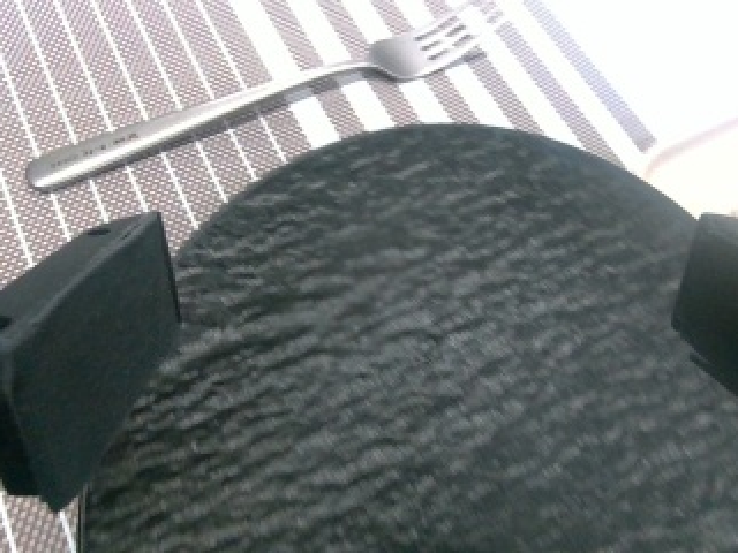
<question>How far from the camera would you say the dark round plate located at 460,381 is in mm? No need to be exact. Number only.</question>
<answer>150</answer>
<question>Estimate how far from the lens the metal fork located at 252,97 is. (in mm) No need to be exact. Number only.</question>
<answer>199</answer>
<question>Quick one: depth of the spot at 153,284 in mm? No need to be exact. Number only.</question>
<answer>81</answer>
<question>Estimate the real-world distance between the metal fork located at 252,97 and the dark round plate located at 460,381. (in mm) No need to be exact. Number only.</question>
<answer>134</answer>
<question>What depth does the camera see the spot at 160,266 at in mm? No need to be exact. Number only.</question>
<answer>82</answer>
<question>Estimate the depth separation of the spot at 12,146 relative to the spot at 370,429. (in mm) No need to be exact. Number only.</question>
<answer>40</answer>
<question>Please tell me the depth of the spot at 621,353 as seen from the camera. (in mm) No need to be exact. Number only.</question>
<answer>155</answer>
